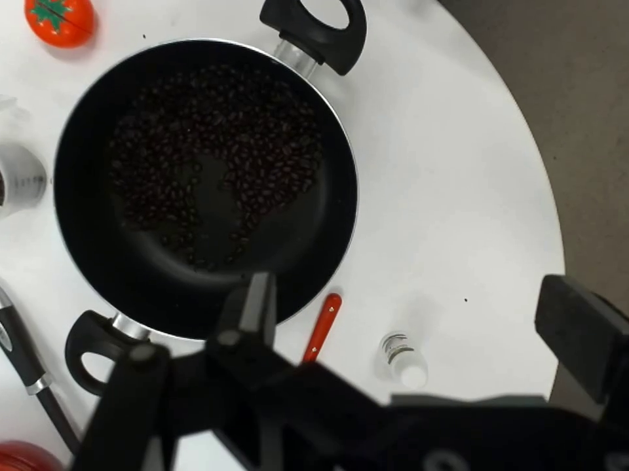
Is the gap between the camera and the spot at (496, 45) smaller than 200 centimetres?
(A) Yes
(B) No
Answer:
A
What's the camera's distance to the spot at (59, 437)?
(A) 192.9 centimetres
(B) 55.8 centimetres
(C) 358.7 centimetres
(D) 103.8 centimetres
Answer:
B
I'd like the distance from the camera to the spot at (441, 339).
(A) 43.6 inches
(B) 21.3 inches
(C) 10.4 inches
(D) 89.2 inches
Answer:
B
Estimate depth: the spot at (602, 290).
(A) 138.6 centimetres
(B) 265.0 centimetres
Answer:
A
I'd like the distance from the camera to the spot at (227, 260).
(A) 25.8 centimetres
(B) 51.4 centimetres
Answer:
B
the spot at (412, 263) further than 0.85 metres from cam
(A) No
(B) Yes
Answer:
A
